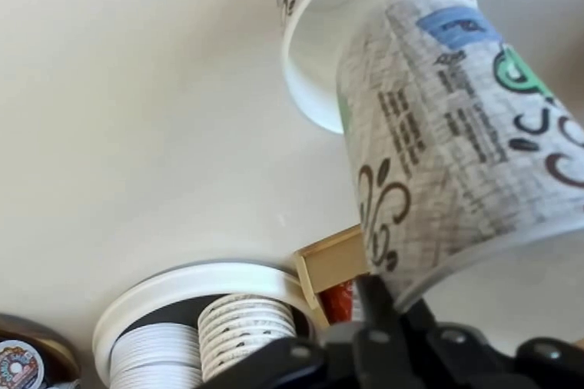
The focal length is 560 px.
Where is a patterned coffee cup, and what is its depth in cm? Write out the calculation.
Location: (459, 140)
Endpoints: (381, 278), (565, 107)
Size in pixels = √((565 − 381)² + (278 − 107)²) = 251 px
True size ≈ 7.1 cm
Distance from the camera = focal length × true size ÷ size in pixels = 560 × 7.1 ÷ 251 = 15.8 cm
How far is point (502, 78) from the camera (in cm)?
16.5
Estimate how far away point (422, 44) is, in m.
0.178
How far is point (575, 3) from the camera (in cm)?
37.7
